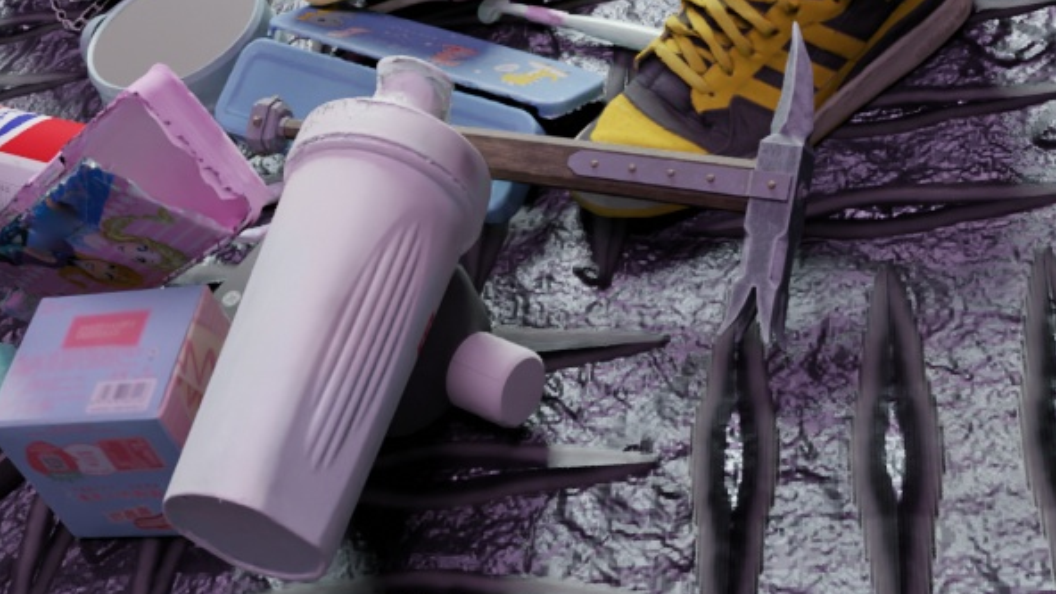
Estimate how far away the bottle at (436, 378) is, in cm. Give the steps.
Opposite edges: (227, 287), (540, 401)
Actual span across the view ≈ 16.0 cm
Span in pixels = √((540 − 227)² + (401 − 287)²) = 333 px
Focal length ≈ 1640 px
Depth = focal length × actual span ÷ span in pixels = 1640 × 16.0 ÷ 333 = 78.8 cm
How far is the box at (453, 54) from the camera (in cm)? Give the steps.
Opposite edges: (225, 83), (528, 189)
Actual span across the view ≈ 17.8 cm
Span in pixels = √((528 − 225)² + (189 − 83)²) = 321 px
Depth = focal length × actual span ÷ span in pixels = 1640 × 17.8 ÷ 321 = 90.9 cm
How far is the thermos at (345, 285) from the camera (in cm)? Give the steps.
Opposite edges: (437, 71), (219, 559)
Actual span across the view ≈ 23.2 cm
Span in pixels = √((437 − 219)² + (559 − 71)²) = 534 px
Depth = focal length × actual span ÷ span in pixels = 1640 × 23.2 ÷ 534 = 71.3 cm
